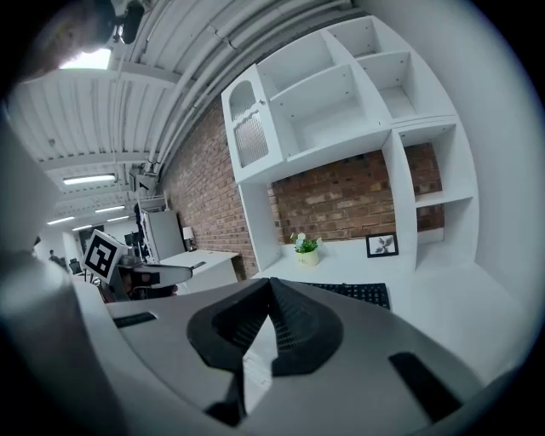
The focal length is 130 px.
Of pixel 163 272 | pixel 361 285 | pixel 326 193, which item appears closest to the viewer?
pixel 163 272

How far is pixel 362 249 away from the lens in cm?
55.5

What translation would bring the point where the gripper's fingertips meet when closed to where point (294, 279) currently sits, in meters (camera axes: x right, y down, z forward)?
(0.104, 0.227, 0.418)

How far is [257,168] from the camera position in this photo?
21.66 inches

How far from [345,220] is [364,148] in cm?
37.7

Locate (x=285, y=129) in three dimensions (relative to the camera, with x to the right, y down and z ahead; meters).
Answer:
(0.067, -0.425, 0.560)

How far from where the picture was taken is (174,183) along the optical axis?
204.0 centimetres

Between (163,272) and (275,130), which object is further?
(275,130)

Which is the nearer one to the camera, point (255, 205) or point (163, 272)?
point (163, 272)

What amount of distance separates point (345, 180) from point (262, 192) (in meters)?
0.478

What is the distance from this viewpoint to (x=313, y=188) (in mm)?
727

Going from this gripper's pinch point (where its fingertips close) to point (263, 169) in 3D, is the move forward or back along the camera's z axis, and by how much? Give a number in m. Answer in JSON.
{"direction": "forward", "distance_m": 0.426}

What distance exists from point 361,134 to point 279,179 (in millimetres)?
512

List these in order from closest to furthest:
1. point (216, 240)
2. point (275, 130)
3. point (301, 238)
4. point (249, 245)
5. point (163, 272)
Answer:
point (163, 272) → point (275, 130) → point (301, 238) → point (249, 245) → point (216, 240)

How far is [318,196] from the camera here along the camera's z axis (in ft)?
2.356

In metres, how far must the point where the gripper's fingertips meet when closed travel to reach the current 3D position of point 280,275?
0.539

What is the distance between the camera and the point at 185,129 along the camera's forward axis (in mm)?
1500

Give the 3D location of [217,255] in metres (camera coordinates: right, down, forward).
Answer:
(-0.555, 0.411, 1.228)

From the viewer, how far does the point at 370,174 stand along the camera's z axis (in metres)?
0.546

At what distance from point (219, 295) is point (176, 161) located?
2632 mm

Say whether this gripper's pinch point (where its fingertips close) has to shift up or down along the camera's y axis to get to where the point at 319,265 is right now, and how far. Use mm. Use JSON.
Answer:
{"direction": "down", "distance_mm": 192}

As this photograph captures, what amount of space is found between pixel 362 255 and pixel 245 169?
711 mm

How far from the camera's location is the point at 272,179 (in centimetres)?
73.2

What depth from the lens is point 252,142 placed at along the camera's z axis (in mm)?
561

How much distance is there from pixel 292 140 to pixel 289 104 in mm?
178

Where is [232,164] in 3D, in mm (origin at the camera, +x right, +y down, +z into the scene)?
(-204, -266, 632)
